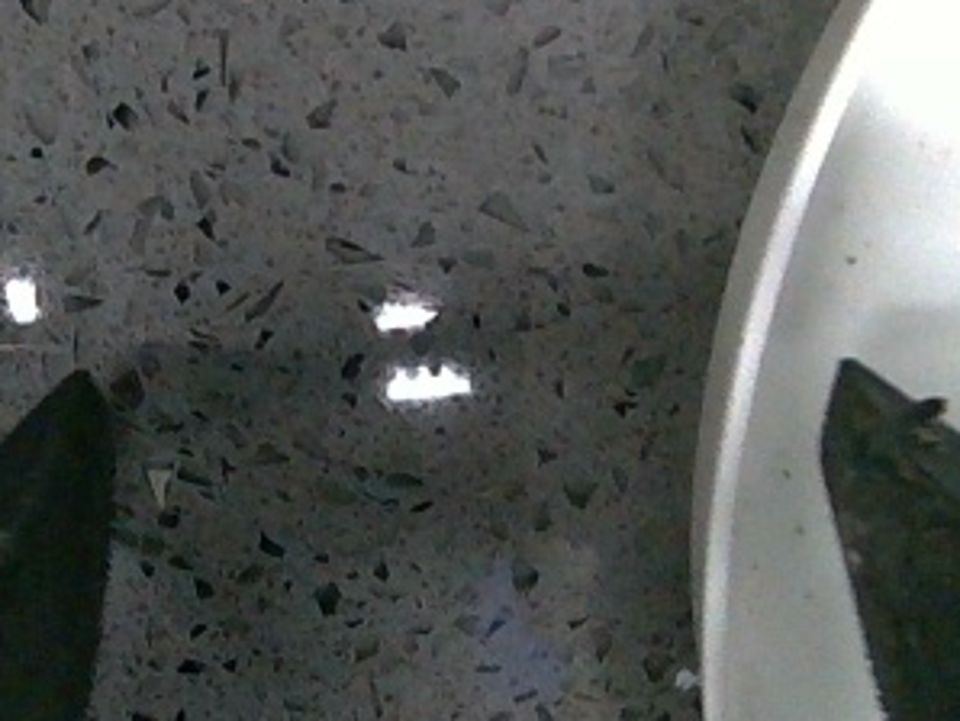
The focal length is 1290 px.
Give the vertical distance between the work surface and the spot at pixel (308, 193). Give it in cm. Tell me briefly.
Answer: Its height is 0.0 cm.
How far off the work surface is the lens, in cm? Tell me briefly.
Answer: The camera is at 9.8 cm.
